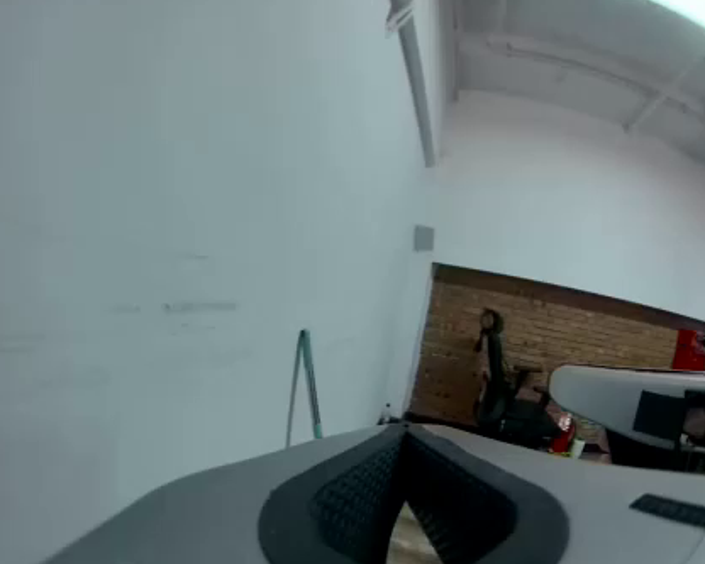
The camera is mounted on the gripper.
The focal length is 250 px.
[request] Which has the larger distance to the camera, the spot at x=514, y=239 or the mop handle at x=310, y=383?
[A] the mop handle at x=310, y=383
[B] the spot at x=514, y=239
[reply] B
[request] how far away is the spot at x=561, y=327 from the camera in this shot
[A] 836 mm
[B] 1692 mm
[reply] B
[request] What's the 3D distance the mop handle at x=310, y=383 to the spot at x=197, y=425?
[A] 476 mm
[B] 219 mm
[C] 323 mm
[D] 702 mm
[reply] C
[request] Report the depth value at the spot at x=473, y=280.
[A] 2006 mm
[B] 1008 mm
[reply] A
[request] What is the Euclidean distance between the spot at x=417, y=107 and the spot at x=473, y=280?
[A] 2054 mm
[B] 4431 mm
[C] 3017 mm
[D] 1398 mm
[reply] D
